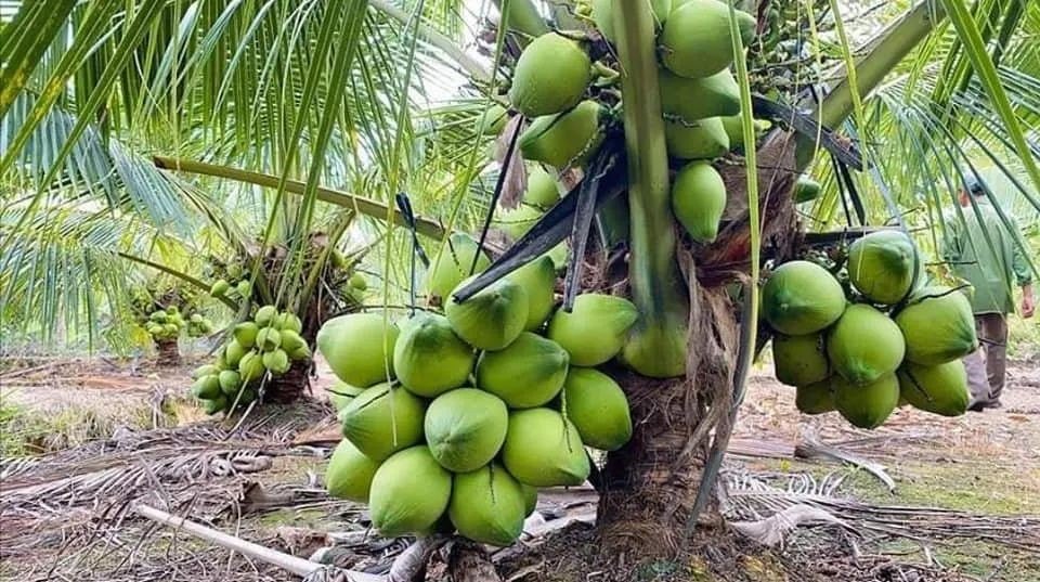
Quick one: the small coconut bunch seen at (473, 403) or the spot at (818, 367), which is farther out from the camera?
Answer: the spot at (818, 367)
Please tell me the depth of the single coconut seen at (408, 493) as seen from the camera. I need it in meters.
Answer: 2.128 m
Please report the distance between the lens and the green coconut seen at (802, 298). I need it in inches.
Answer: 92.3 in
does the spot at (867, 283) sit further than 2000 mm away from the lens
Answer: yep
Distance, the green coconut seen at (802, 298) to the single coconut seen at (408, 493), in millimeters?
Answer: 990 mm
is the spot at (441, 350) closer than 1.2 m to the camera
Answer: nope
